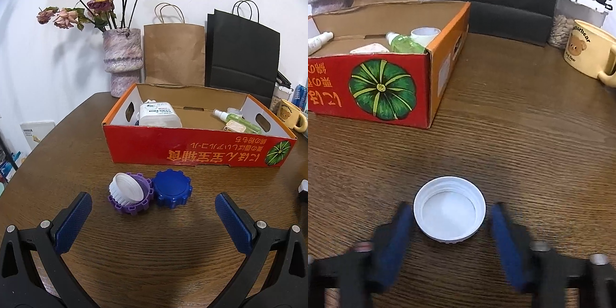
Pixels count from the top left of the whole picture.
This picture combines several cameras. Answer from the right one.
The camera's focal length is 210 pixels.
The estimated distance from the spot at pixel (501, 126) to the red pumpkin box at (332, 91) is 153 millimeters.
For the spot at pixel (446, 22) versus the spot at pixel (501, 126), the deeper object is the spot at pixel (446, 22).
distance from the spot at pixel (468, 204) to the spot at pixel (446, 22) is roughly 294 millimeters
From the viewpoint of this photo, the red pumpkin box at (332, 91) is 149 millimeters away.
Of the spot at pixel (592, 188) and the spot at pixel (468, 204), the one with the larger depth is the spot at pixel (592, 188).
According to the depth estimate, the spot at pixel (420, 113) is 158 millimeters from the camera.
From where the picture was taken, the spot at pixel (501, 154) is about 163 millimeters away.
